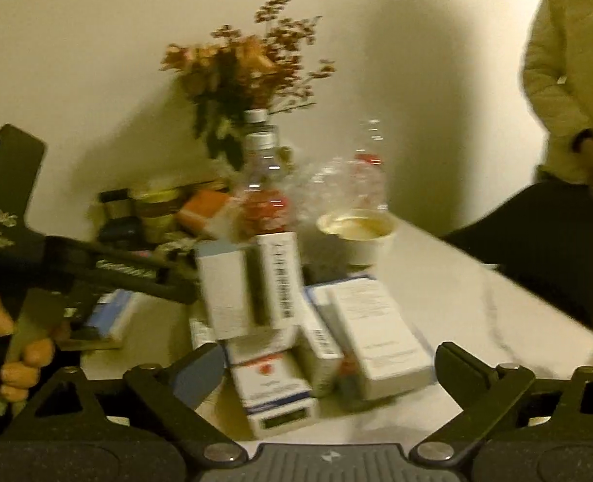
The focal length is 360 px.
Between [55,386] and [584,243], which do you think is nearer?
[55,386]

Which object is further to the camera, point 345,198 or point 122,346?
point 345,198

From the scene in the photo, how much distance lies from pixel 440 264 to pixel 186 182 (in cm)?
43.2

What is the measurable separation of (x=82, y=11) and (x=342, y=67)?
0.527 meters

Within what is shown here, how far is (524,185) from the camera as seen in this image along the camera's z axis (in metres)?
1.115

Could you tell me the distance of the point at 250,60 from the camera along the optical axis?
1.519 ft

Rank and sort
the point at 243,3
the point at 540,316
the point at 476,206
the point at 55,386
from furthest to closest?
the point at 476,206
the point at 243,3
the point at 540,316
the point at 55,386

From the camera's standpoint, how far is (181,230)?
23.23 inches

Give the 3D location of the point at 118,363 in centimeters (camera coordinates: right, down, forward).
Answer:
(-21.0, 13.8, 37.1)

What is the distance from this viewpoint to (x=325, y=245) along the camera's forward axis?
1.534ft

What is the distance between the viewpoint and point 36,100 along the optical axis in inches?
19.23

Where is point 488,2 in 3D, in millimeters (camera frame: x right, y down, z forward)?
(521, -692, 765)

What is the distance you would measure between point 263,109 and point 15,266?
1.395ft

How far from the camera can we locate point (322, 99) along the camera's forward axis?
0.709 metres

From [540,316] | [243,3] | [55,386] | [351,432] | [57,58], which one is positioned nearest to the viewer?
[55,386]

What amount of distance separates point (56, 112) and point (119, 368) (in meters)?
0.457

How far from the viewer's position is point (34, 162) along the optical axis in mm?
165

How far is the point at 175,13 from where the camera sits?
0.520 metres

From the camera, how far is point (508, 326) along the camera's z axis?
38.9cm

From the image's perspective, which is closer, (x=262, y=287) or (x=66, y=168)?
(x=262, y=287)

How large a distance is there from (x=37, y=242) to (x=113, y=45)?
0.505 m

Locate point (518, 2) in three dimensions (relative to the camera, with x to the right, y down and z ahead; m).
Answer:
(0.670, -0.774, 0.804)

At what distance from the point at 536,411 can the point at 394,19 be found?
842mm
